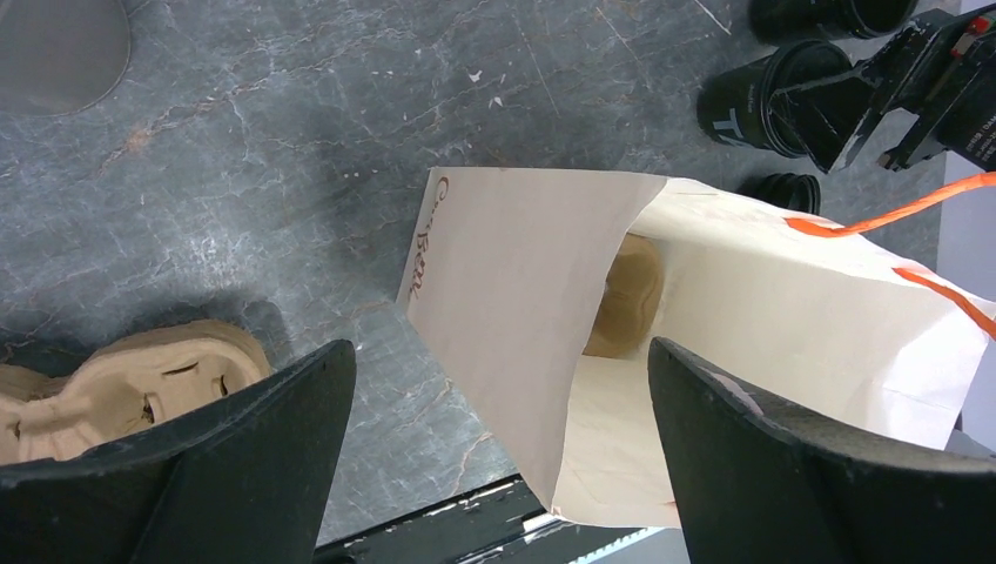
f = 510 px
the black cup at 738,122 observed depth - 419 mm
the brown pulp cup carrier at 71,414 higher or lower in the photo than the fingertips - Lower
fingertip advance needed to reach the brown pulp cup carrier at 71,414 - 39 mm
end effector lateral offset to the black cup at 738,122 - 197 mm to the right
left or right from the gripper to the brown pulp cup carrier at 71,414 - Left
